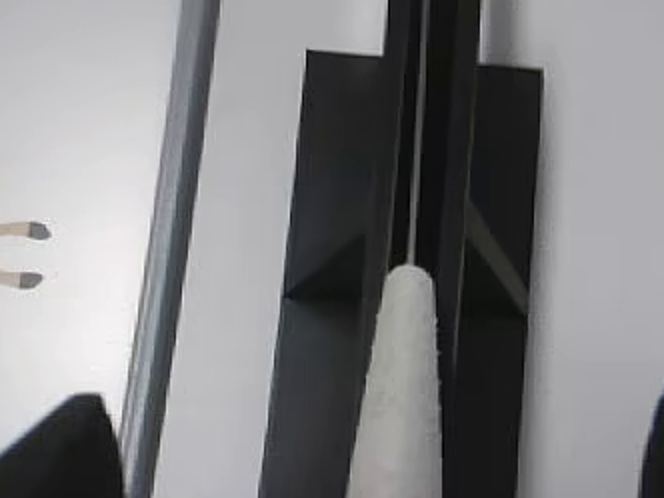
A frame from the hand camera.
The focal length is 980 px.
> Depth to the stand at <397, 219>, please. I need it in metres.
about 0.190 meters
> Measure pixel <371, 39> to the stand at <397, 219>, straight line. I need it in metres.
about 0.145 meters
> Which is at a greater distance from the camera, pixel <395, 369> or pixel <371, 39>?
pixel <371, 39>
> Does pixel <389, 479> appear closer to the camera than pixel <127, 81> in this picture? Reply YES or NO.
YES
> How far is pixel <389, 479> to pixel <517, 117>? I need it in metres.
about 0.175 meters
